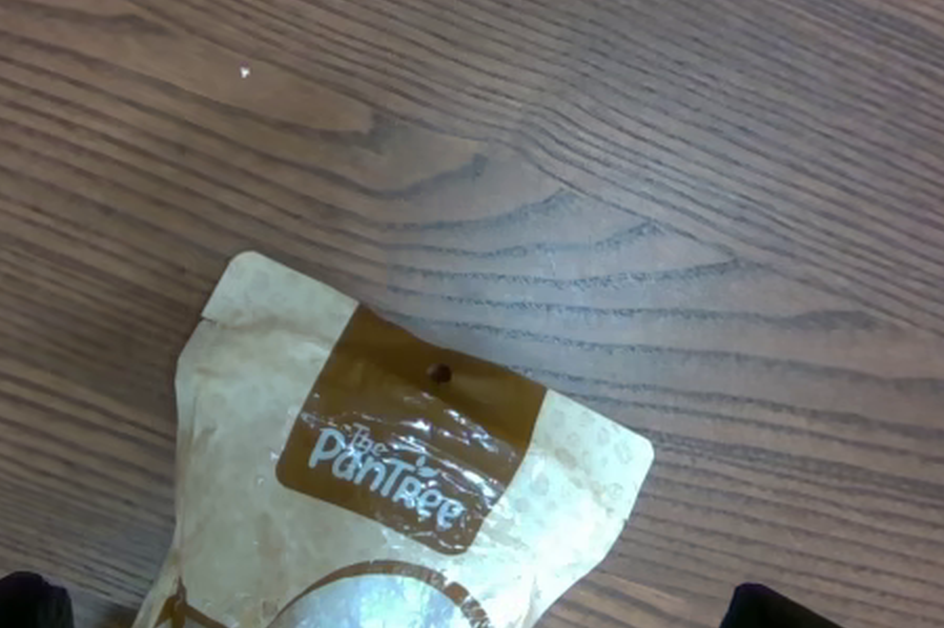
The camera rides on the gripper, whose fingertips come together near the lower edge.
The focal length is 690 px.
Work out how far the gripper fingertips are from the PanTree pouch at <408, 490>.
~12.3 centimeters
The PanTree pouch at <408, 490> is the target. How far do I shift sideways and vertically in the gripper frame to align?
right 0.6 centimeters / down 5.7 centimeters
